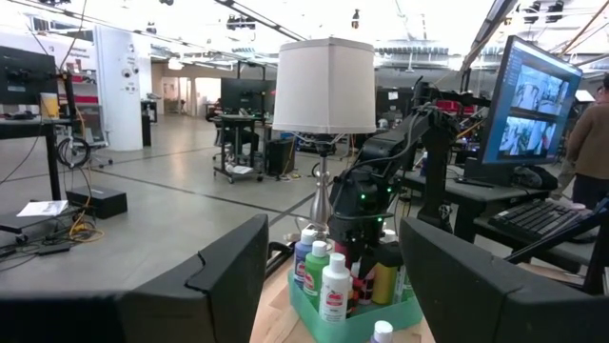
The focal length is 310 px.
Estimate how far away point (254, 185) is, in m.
3.492
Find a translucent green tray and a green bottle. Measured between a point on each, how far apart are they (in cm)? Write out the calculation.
Translucent green tray: at (398, 313), depth ≈ 53.7 cm
Green bottle: at (318, 258), depth ≈ 54.9 cm
Difference in the image plane ≈ 16.8 cm
Depth difference = 54.9 − 53.7 = 1.2 cm
Total distance = √(difference in the image plane² + depth difference²) = √(16.8² + 1.2²) = 16.8 cm
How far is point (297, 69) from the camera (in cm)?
61.8
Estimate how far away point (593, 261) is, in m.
0.683
